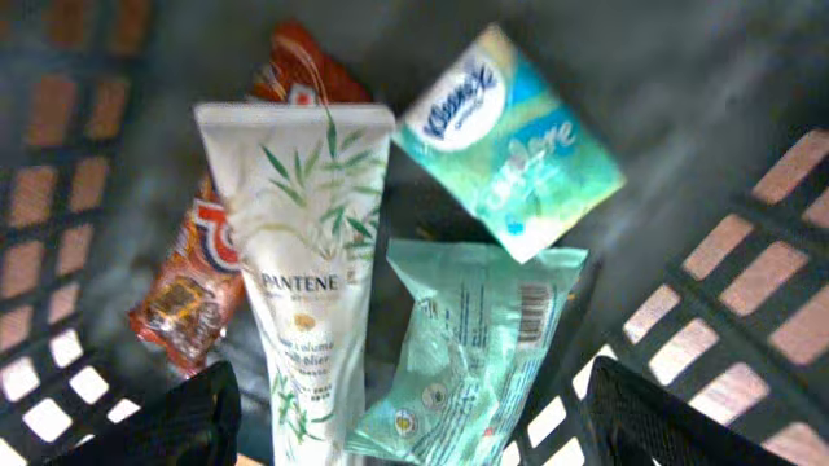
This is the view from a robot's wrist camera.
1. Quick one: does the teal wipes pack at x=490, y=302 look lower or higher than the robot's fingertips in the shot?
higher
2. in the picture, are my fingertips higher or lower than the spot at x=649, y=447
higher
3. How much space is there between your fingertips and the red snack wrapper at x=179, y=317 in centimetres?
15.1
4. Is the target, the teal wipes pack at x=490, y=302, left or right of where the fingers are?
right
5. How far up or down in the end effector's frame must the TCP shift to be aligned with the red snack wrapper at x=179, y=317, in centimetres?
5.0 down
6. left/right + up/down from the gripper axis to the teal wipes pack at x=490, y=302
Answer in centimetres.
2.9 right / 2.3 down
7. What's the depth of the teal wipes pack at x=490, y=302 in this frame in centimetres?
16.2
